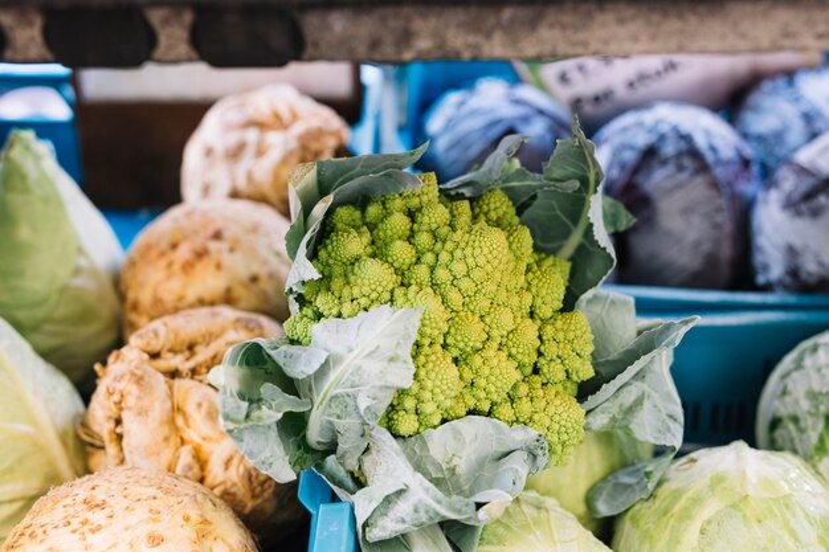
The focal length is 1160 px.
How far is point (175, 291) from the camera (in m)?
0.79
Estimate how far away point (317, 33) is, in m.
0.64
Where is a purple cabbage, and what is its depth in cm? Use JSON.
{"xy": [680, 196], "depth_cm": 98.9}
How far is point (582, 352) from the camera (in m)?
0.66
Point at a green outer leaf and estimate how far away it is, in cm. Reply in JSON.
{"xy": [438, 477], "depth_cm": 62.3}
